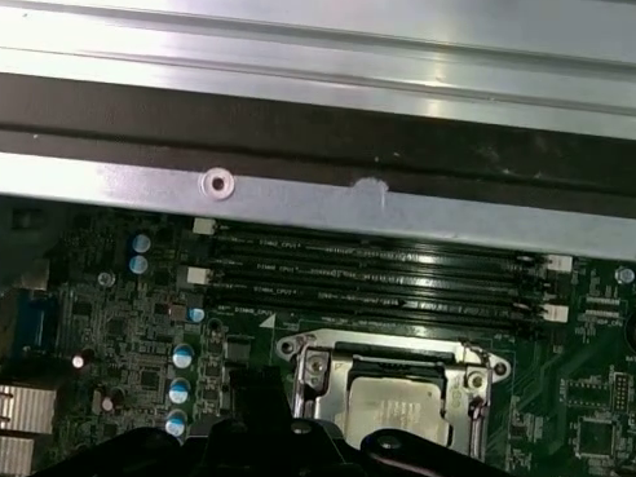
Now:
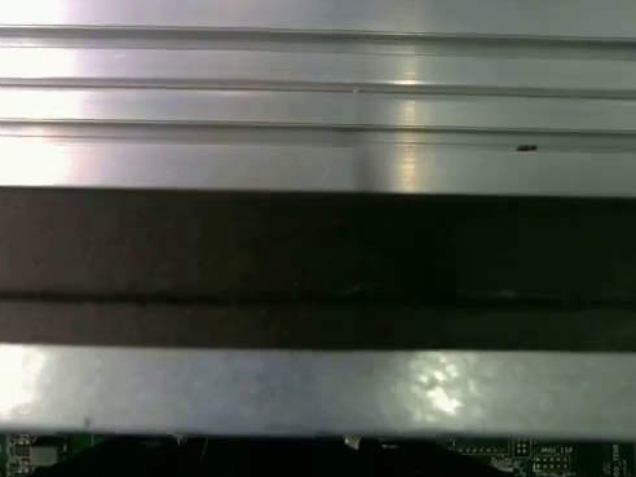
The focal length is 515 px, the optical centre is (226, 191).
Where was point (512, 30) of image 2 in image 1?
[629, 58]
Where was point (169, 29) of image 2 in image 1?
[339, 32]
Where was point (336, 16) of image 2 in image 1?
[481, 34]
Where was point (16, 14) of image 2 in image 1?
[209, 8]
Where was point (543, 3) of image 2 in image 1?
out of view
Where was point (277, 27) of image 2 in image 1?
[430, 39]
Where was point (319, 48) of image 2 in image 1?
[463, 60]
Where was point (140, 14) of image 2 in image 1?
[315, 18]
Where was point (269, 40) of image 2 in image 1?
[421, 49]
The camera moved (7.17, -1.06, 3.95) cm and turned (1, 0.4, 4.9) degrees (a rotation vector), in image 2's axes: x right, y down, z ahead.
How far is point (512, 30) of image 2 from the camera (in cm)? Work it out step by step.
Same point in image 1: (629, 58)
Lens distortion: too large to triangulate
Estimated depth ~ 21.8 cm
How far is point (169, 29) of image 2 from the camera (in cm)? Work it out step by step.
Same point in image 1: (339, 32)
Lens distortion: small
Corrected for the turn = (339, 32) rotated by (-1, -0.4, -4.9) degrees = (321, 33)
Disparity in x = 321 - 169 = 152 px
Pixels from centre = 321 - 226 = 95 px
Depth = (focal length * move right - pixels from centre * move ahead) / disparity = (515 * 7.17 - 95 * 3.95) / 152 = (3692.55 - 375.25) / 152 = 3317.3 / 152 = 21.8 cm
